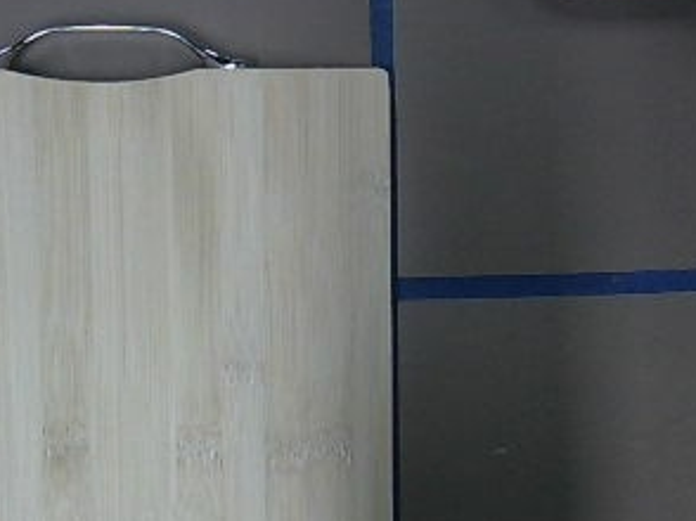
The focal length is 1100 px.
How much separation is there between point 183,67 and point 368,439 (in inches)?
7.01

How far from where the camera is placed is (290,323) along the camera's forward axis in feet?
1.531

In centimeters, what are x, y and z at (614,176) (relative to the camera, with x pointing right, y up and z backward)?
(11.7, 3.7, -48.5)

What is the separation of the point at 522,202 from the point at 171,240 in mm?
153

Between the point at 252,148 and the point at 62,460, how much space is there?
15.6cm

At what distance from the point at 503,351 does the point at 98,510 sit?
189mm

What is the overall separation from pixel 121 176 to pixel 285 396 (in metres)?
0.116

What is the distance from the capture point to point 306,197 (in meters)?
0.465

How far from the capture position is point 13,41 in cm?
46.9

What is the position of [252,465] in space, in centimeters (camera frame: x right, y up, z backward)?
(-4.1, -8.8, -46.9)

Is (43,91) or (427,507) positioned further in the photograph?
(427,507)

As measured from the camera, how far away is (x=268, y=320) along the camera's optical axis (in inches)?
18.35

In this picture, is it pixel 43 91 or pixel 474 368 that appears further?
pixel 474 368

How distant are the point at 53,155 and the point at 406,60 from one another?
0.507 ft

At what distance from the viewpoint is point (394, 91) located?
47.8cm

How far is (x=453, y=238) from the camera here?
48.3 centimetres

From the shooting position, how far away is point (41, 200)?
1.503 feet

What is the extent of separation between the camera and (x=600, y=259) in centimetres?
48.6

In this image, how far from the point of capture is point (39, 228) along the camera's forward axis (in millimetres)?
459

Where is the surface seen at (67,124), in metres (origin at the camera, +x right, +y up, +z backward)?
(-0.116, 0.056, -0.457)
